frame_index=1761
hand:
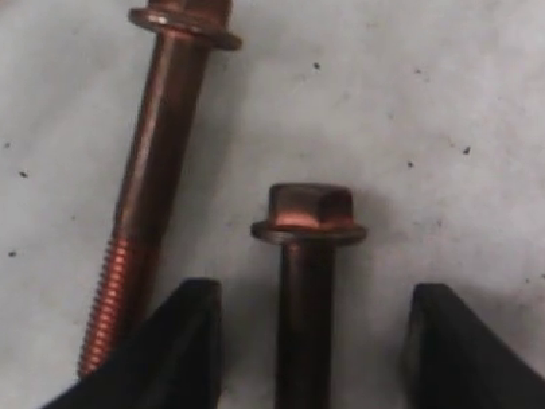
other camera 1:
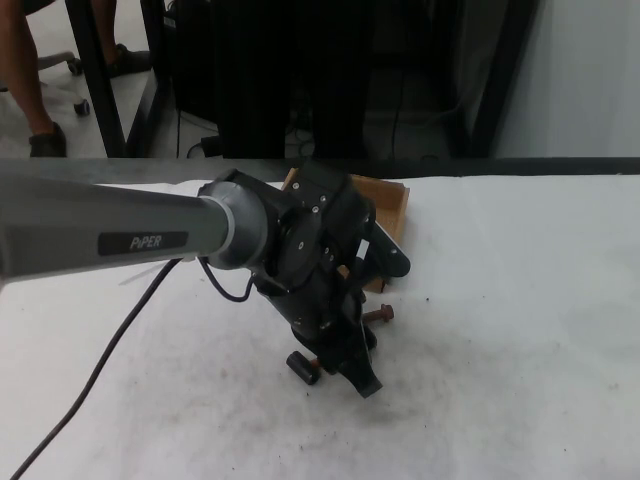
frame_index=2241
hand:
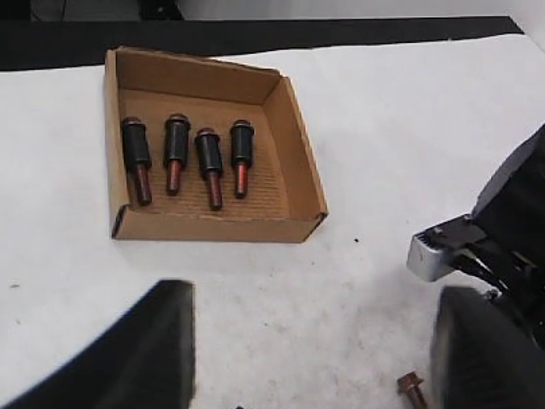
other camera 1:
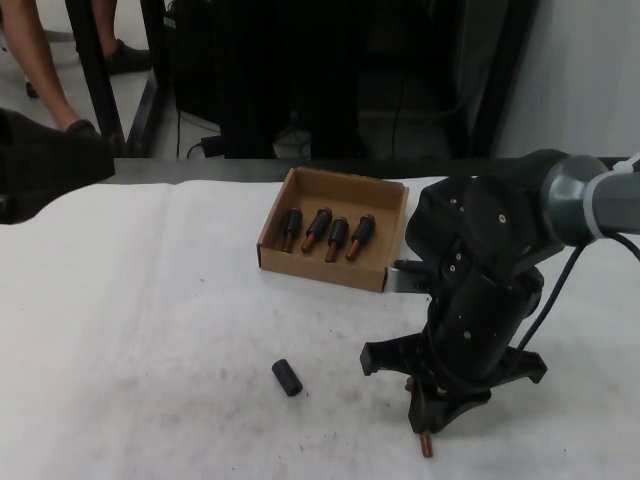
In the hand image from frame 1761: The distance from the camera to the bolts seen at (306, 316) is twelve centimetres.
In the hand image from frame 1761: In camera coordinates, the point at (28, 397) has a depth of thirteen centimetres.
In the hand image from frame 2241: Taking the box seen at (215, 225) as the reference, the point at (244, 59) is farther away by sixteen centimetres.
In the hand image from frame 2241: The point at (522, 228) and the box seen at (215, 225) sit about twenty-one centimetres from each other.
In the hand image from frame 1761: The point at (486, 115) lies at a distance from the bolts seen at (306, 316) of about five centimetres.
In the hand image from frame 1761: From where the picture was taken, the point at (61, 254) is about thirteen centimetres away.
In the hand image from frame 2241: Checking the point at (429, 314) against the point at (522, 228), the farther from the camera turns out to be the point at (429, 314).
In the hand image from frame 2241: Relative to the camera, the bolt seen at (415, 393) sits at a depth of forty-eight centimetres.
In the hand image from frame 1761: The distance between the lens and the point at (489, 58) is twelve centimetres.
